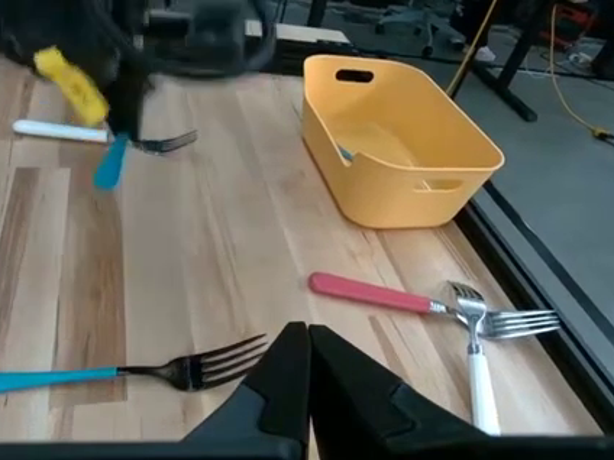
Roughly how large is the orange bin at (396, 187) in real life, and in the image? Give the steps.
Real size ~ 22.0 cm
Edge pixels: (305, 62), (453, 215)
Size in the image = sqrt((453 - 305)**2 + (215 - 62)**2) = 213 px
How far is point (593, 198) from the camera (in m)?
2.369
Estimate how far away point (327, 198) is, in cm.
45.8
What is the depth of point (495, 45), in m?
3.371
